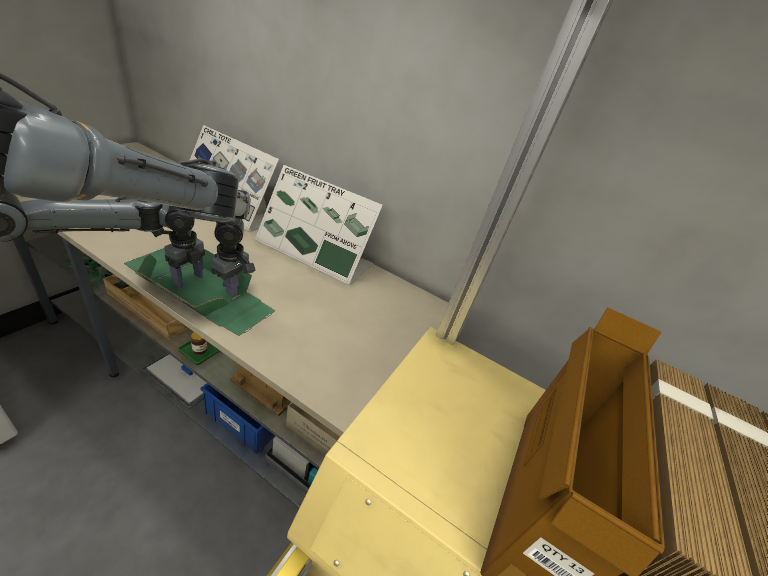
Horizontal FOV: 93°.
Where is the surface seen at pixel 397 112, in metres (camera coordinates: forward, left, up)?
(1.150, -0.043, 0.554)

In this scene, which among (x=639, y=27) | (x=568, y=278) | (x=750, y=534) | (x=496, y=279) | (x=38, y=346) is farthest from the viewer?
(x=38, y=346)

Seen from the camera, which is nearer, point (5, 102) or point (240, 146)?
point (5, 102)

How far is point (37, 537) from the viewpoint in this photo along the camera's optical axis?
1233mm

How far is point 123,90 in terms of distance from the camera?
5.806 ft

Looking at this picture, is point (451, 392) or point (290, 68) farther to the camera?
point (290, 68)

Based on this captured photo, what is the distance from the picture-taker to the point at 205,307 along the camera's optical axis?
998 mm

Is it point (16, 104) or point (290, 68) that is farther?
point (290, 68)

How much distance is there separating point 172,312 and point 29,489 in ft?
3.331

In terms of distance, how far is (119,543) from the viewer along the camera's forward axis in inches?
49.82

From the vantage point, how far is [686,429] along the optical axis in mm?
385

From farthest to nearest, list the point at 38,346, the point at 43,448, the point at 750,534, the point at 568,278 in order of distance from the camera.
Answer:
the point at 38,346 → the point at 43,448 → the point at 568,278 → the point at 750,534

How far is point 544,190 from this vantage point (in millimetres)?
1030

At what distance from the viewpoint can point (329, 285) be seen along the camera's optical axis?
126.5 cm

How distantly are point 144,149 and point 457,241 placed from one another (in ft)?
5.488

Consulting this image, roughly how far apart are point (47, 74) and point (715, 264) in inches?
96.33

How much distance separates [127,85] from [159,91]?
0.252 metres

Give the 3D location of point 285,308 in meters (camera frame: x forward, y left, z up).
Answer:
(1.125, 0.304, -0.063)

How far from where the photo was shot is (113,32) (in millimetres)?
1636

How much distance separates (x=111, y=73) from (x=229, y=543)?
2.089 meters

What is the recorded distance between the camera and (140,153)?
49.2 cm

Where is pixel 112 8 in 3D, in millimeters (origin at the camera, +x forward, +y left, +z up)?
(1595, 1188, 1223)

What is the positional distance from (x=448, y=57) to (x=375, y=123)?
0.298m
